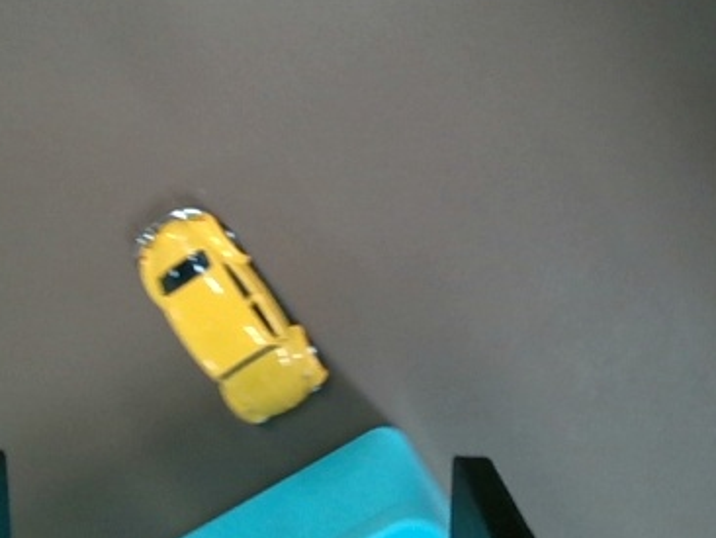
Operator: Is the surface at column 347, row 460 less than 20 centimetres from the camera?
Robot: No
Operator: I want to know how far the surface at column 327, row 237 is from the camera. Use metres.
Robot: 0.36 metres
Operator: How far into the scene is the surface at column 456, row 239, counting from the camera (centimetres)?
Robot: 37 centimetres
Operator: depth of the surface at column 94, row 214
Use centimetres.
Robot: 35 centimetres
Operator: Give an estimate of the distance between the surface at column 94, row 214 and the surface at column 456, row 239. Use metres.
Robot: 0.17 metres
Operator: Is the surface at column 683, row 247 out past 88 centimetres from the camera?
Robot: No
